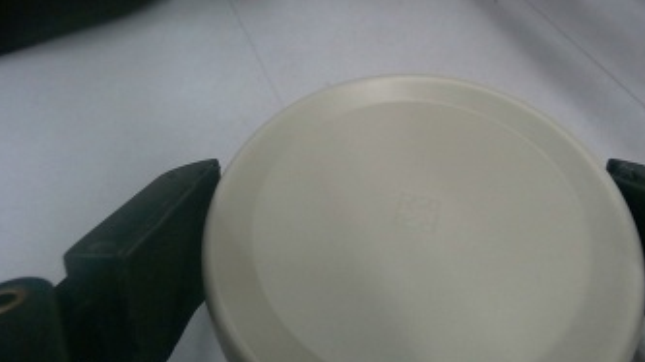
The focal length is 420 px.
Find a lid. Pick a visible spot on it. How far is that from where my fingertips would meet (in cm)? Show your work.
Where the fingertips would meet: pixel (404, 186), depth: about 11.2 cm
Lid: pixel (427, 233), depth: about 7.2 cm
Forward = object depth - fingertip depth = 7.2 - 11.2 = -4.0 cm
Right of the fingertips: about 0.1 cm
Down from the fingertips: about 0.5 cm
Distance = sqrt(forward^2 + right^2 + down^2) = sqrt((-4.0)^2 + 0.1^2 + 0.5^2) = 4.0 cm
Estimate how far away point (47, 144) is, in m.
0.13
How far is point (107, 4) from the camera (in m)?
0.16
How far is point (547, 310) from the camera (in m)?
0.07
